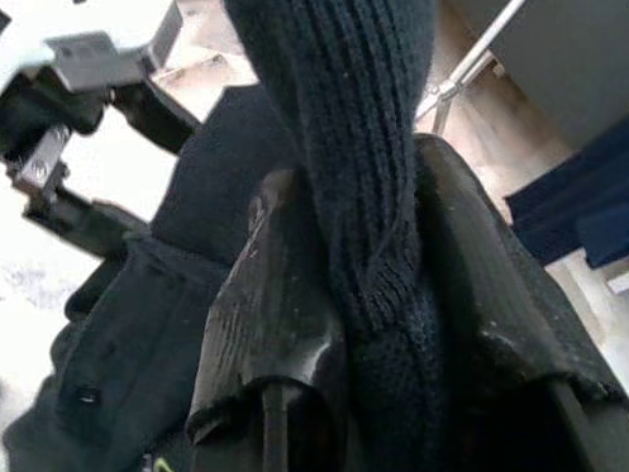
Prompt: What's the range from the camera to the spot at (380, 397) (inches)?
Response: The spot at (380, 397) sits about 2.5 in away.

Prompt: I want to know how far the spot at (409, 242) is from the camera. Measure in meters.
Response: About 0.063 m.

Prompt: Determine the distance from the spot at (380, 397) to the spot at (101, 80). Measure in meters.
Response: Around 0.171 m, point to point.

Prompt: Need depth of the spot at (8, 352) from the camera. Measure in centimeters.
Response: The spot at (8, 352) sits about 76.3 cm away.

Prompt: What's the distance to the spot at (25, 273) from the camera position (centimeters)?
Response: I'd estimate 81.3 cm.

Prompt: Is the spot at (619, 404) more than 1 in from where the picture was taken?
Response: Yes

